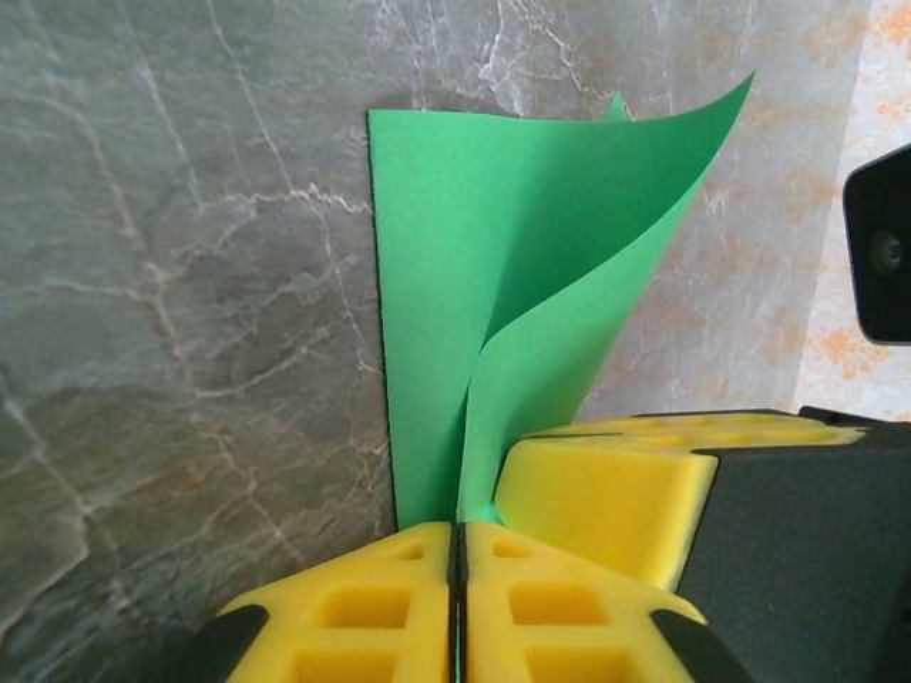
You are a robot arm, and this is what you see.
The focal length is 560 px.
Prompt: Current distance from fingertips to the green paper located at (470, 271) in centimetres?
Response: 4.6

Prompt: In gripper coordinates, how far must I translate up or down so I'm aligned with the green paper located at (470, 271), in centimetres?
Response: 4.3 up

